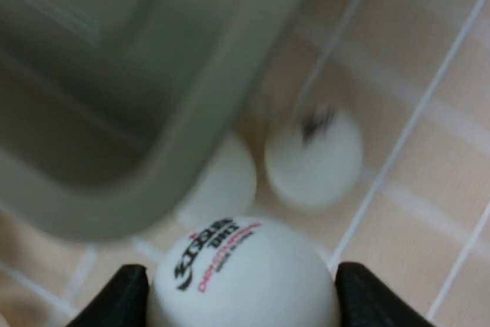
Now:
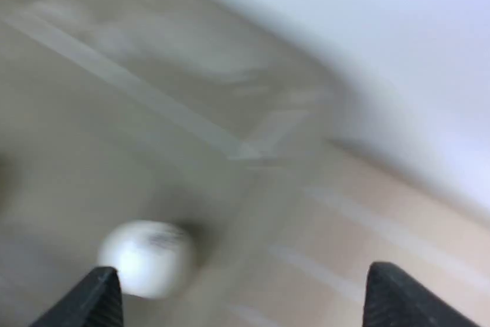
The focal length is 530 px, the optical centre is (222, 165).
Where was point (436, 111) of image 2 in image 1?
out of view
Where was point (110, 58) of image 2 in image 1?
out of view
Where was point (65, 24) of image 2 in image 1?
out of view
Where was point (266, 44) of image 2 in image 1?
out of view
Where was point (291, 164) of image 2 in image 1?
out of view
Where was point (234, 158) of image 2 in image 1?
out of view
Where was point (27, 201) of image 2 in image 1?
out of view
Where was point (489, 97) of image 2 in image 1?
out of view
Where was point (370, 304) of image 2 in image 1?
on the gripper
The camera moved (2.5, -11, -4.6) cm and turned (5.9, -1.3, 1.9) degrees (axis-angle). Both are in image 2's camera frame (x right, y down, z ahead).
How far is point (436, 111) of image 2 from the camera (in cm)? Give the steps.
Same point in image 1: out of view, so can't triangulate
Estimated depth ≈ 26.4 cm
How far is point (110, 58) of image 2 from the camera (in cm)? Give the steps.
Same point in image 1: out of view, so can't triangulate
Estimated depth ≈ 31.7 cm
